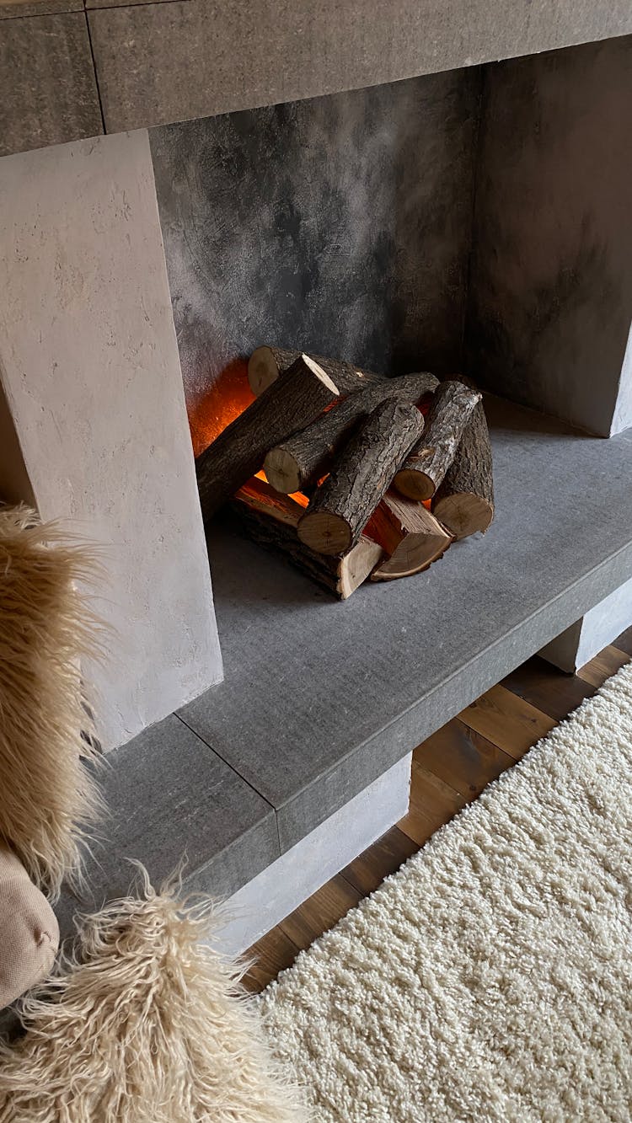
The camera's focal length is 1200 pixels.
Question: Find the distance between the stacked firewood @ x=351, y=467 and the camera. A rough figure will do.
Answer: 1.9 metres

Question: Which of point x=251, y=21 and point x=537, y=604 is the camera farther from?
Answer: Point x=537, y=604

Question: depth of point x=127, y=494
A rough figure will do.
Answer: 1.5 metres

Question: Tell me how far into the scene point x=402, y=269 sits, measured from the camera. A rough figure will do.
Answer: 2.3 metres

